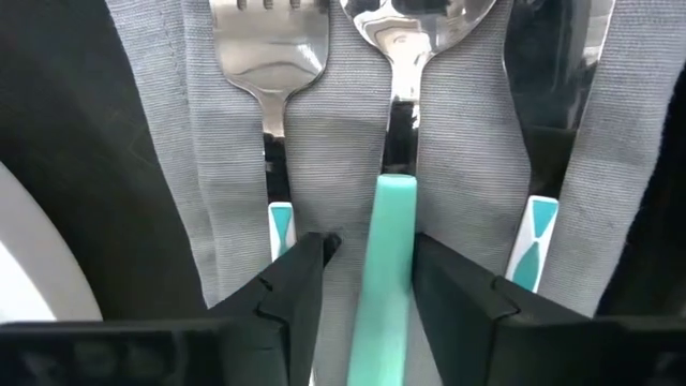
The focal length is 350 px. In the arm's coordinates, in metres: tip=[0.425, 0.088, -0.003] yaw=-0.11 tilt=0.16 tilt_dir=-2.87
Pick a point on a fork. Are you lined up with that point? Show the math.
Fork: at (270, 54)
Going straight down, the gripper lands at: (374, 253)
Error right in the picture: about -0.028 m
Error up in the picture: about 0.057 m
Picture right, in the arm's axes = (cos(yaw), sin(yaw)) = (cos(-0.11), sin(-0.11)) = (0.994, -0.110)
Picture up, in the arm's axes = (-sin(yaw), cos(yaw)) = (0.110, 0.994)
Move = error right * picture right + error up * picture up = -0.028 * (0.994, -0.110) + 0.057 * (0.110, 0.994) = (-0.022, 0.060) m
Goal = tip + move = (0.425, 0.088) + (-0.022, 0.060) = (0.403, 0.148) m
Distance to move = sqrt((-0.022)^2 + 0.060^2) = 0.064 m
Lined up (within 0.02 m)? 0.064 >= 0.02, so no
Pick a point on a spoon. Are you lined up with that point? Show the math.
Spoon: at (393, 216)
Going straight down, the gripper lands at: (374, 253)
Error right in the picture: about 0.005 m
Error up in the picture: about 0.018 m
Picture right, in the arm's axes = (cos(yaw), sin(yaw)) = (cos(-0.11), sin(-0.11)) = (0.994, -0.110)
Picture up, in the arm's axes = (-sin(yaw), cos(yaw)) = (0.110, 0.994)
Move = error right * picture right + error up * picture up = 0.005 * (0.994, -0.110) + 0.018 * (0.110, 0.994) = (0.007, 0.017) m
Goal = tip + move = (0.425, 0.088) + (0.007, 0.017) = (0.432, 0.105) m
Distance to move = sqrt(0.007^2 + 0.017^2) = 0.018 m
Lined up (within 0.02 m)? 0.018 < 0.02, so yes
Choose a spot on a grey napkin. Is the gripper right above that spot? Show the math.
Grey napkin: at (333, 151)
Going straight down, the gripper lands at: (374, 253)
Error right in the picture: about -0.013 m
Error up in the picture: about 0.033 m
Picture right, in the arm's axes = (cos(yaw), sin(yaw)) = (cos(-0.11), sin(-0.11)) = (0.994, -0.110)
Picture up, in the arm's axes = (-sin(yaw), cos(yaw)) = (0.110, 0.994)
Move = error right * picture right + error up * picture up = -0.013 * (0.994, -0.110) + 0.033 * (0.110, 0.994) = (-0.009, 0.034) m
Goal = tip + move = (0.425, 0.088) + (-0.009, 0.034) = (0.416, 0.122) m
Distance to move = sqrt((-0.009)^2 + 0.034^2) = 0.035 m
Lined up (within 0.02 m)? 0.035 >= 0.02, so no
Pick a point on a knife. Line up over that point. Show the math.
Knife: at (538, 226)
Going straight down, the gripper lands at: (374, 253)
Error right in the picture: about 0.044 m
Error up in the picture: about 0.016 m
Picture right, in the arm's axes = (cos(yaw), sin(yaw)) = (cos(-0.11), sin(-0.11)) = (0.994, -0.110)
Picture up, in the arm's axes = (-sin(yaw), cos(yaw)) = (0.110, 0.994)
Move = error right * picture right + error up * picture up = 0.044 * (0.994, -0.110) + 0.016 * (0.110, 0.994) = (0.045, 0.011) m
Goal = tip + move = (0.425, 0.088) + (0.045, 0.011) = (0.470, 0.099) m
Distance to move = sqrt(0.045^2 + 0.011^2) = 0.046 m
Lined up before moving (within 0.02 m)? 0.046 >= 0.02, so no
